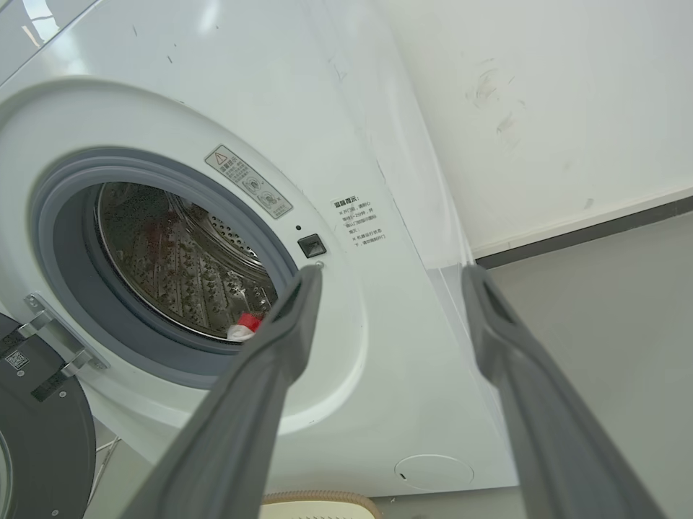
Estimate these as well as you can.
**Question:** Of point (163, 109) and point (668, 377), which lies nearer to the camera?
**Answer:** Point (163, 109).

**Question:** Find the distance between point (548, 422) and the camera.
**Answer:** 61 mm.

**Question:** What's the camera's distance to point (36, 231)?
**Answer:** 437 mm.

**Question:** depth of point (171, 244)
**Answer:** 789 mm.

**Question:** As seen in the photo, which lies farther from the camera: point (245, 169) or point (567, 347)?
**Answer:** Point (567, 347).

